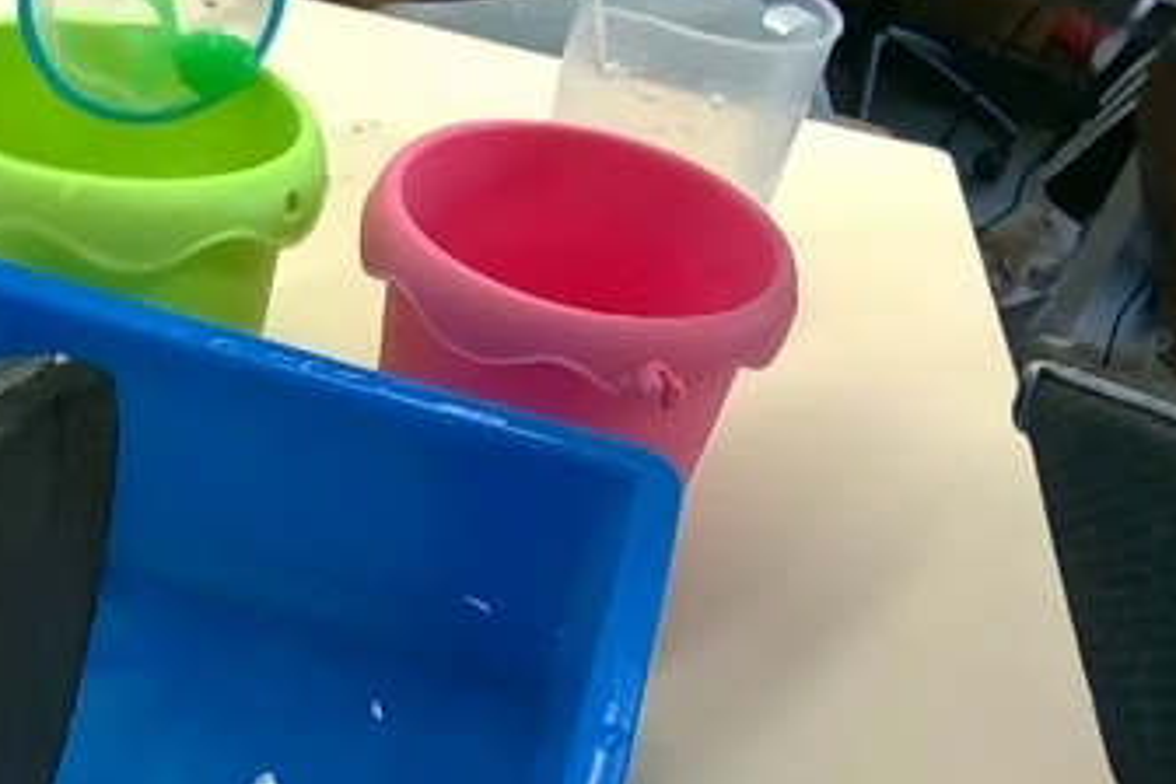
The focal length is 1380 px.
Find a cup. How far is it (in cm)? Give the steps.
Position in the image: (694, 61)
Endpoints: (575, 7), (809, 100)
Size in pixels = sqrt((809 - 575)**2 + (100 - 7)**2) = 252 px
Real size ~ 8.5 cm
Distance from the camera = focal length * real size / size in pixels = 1380 * 8.5 / 252 = 46.5 cm
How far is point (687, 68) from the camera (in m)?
0.441
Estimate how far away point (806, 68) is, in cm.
44.5
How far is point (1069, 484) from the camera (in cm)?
9.3
